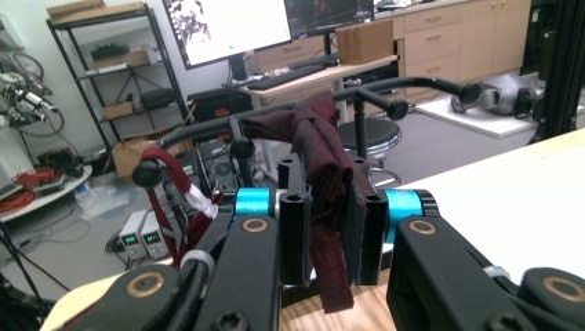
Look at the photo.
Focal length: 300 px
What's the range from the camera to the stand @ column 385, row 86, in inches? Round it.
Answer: 8 inches
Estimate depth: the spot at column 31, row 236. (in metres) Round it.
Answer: 1.89 metres
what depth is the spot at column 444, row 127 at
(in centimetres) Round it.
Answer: 224 centimetres
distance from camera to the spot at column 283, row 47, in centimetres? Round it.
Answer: 233 centimetres
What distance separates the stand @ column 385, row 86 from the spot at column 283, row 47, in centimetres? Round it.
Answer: 230 centimetres
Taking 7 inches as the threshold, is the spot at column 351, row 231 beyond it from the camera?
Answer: no
